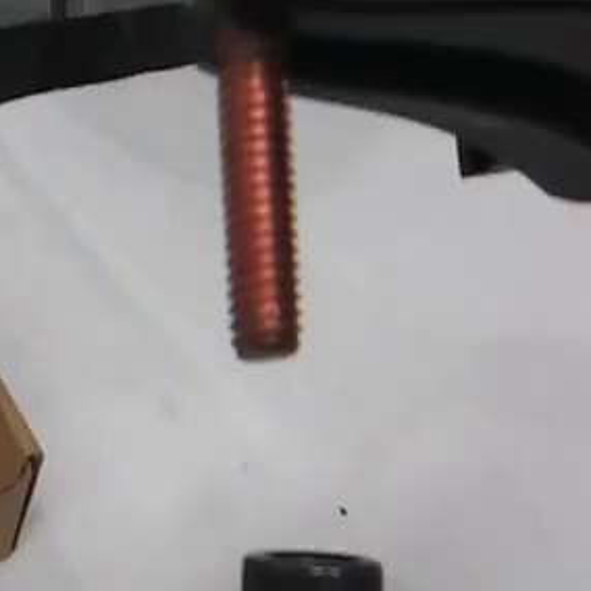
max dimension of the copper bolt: 3.5 centimeters.
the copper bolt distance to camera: 10.8 centimeters.
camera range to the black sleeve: 11.3 centimeters.
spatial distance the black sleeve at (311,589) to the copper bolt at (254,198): 4.3 centimeters.
